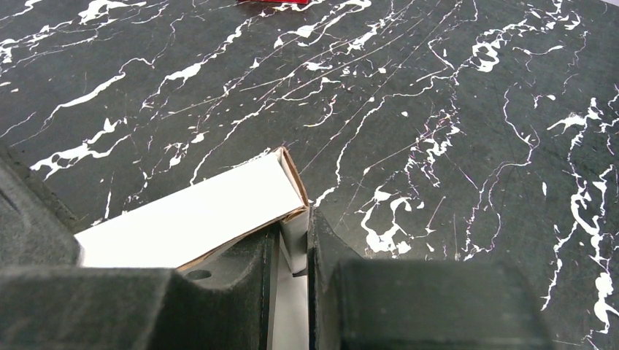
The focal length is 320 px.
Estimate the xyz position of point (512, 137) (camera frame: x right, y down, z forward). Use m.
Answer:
(0.145, -0.029, 0.225)

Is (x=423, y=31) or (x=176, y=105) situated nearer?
(x=176, y=105)

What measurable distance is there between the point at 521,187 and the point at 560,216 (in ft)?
0.088

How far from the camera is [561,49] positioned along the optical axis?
0.286 metres

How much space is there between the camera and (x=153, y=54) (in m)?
0.253

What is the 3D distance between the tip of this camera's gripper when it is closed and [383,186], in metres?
0.073

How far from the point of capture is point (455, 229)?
18.4 centimetres

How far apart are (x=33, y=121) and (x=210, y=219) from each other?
0.200 meters

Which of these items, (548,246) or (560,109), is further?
(560,109)

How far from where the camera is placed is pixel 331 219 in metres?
0.183

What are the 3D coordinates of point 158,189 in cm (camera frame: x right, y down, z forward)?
(-9.1, 0.7, 18.8)

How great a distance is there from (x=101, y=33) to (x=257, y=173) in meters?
0.256

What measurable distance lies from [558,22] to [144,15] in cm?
39.6

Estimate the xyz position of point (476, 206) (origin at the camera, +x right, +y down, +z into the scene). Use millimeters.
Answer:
(102, 17, 193)

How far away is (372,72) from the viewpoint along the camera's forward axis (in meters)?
0.254

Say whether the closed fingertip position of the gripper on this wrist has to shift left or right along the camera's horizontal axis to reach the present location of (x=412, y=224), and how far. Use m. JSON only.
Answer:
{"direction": "right", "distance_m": 0.068}

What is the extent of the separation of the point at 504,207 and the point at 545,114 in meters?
0.102

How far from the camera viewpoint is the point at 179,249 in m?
0.091

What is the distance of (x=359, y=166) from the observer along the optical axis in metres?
0.204

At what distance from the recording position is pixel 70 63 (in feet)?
0.799

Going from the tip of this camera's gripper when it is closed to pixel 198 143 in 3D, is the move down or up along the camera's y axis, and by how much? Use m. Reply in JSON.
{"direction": "up", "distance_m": 0.041}

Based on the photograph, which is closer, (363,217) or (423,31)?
(363,217)

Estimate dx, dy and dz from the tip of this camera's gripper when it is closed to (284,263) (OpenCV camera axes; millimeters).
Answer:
(-6, 27, 16)

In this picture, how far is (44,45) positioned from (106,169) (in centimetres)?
14.8

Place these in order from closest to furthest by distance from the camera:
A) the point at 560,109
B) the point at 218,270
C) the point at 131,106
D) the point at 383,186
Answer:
the point at 218,270 < the point at 383,186 < the point at 131,106 < the point at 560,109

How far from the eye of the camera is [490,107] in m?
0.240

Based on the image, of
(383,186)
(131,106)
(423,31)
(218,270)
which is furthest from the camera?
(423,31)
